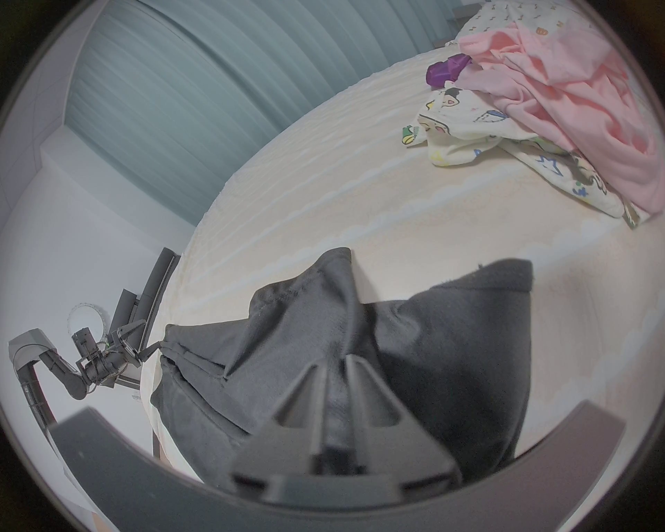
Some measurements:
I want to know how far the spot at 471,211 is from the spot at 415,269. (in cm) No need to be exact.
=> 6 centimeters
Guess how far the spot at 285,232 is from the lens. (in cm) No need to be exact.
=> 23 centimeters
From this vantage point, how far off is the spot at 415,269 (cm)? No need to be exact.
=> 11 centimeters
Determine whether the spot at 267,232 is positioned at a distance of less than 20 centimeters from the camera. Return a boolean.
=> false
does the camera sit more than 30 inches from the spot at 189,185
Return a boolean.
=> true
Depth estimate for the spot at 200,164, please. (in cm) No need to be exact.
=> 134 centimeters
